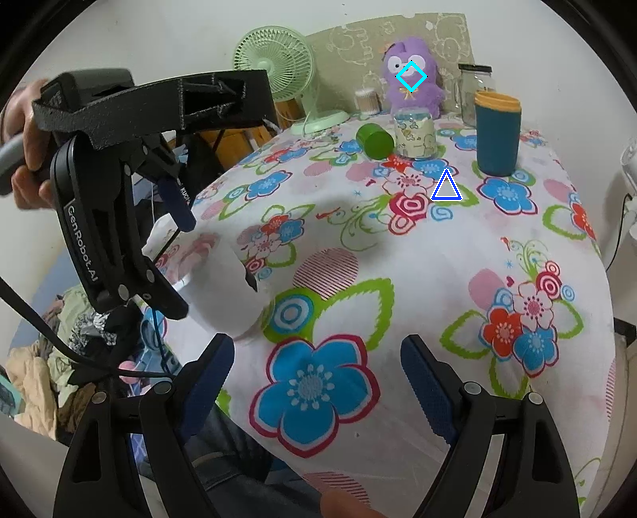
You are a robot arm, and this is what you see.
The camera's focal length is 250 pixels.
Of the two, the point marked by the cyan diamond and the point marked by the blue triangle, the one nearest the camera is the point marked by the blue triangle.
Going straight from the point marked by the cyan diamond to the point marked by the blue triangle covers 34.9cm.
